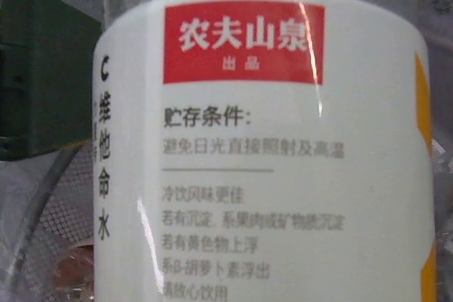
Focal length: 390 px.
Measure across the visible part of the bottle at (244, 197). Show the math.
Physical size ≈ 5.7 cm
Edge pixels: (95, 199), (431, 196)
Size in pixels = √((431 - 95)² + (199 - 196)²) = 336 px
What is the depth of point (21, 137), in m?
0.15
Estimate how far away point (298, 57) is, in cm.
5.6
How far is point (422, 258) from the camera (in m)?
0.06
